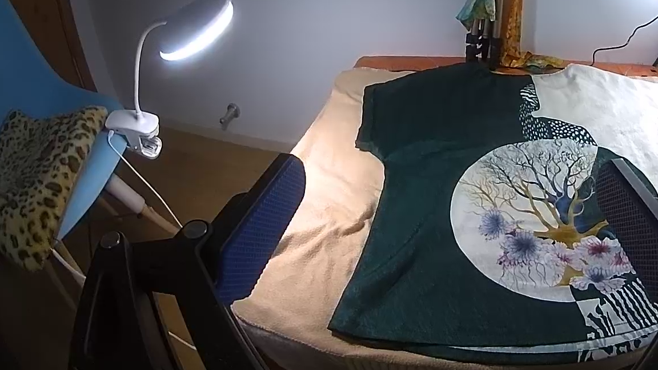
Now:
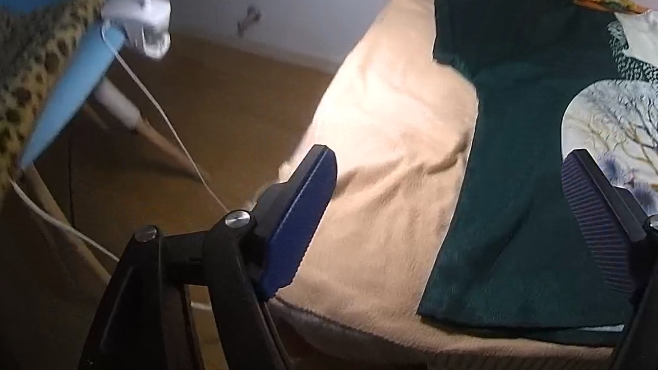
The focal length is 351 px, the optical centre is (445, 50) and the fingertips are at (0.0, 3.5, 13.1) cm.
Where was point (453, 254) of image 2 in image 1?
[354, 290]
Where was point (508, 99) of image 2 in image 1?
[410, 173]
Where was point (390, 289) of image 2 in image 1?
[312, 313]
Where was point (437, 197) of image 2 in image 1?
[348, 251]
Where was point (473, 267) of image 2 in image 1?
[368, 298]
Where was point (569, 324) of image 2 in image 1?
[439, 341]
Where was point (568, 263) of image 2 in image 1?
[442, 297]
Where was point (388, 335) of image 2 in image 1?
[310, 343]
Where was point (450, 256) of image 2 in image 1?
[352, 291]
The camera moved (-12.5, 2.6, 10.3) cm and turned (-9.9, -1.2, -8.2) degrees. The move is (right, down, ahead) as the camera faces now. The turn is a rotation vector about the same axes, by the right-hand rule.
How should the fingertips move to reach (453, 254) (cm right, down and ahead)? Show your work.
In image 1: (354, 290)
Lens distortion: too large to triangulate
Estimated depth ≈ 23.0 cm
Right of the camera ≈ 0.6 cm
Down from the camera ≈ 15.2 cm
From the fingertips = (right, down, depth) - fingertips = (0.6, 15.2, 23.0) - (0.0, 3.5, 13.1) = (0.6, 11.7, 9.9) cm
Between the fingers? no
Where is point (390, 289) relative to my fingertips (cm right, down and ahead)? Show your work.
In image 1: (312, 313)
Lens distortion: too large to triangulate
Estimated depth ≈ 20.7 cm
Right of the camera ≈ -3.9 cm
Down from the camera ≈ 17.2 cm
From the fingertips = (right, down, depth) - fingertips = (-3.9, 17.2, 20.7) - (0.0, 3.5, 13.1) = (-3.9, 13.7, 7.6) cm
Between the fingers? no
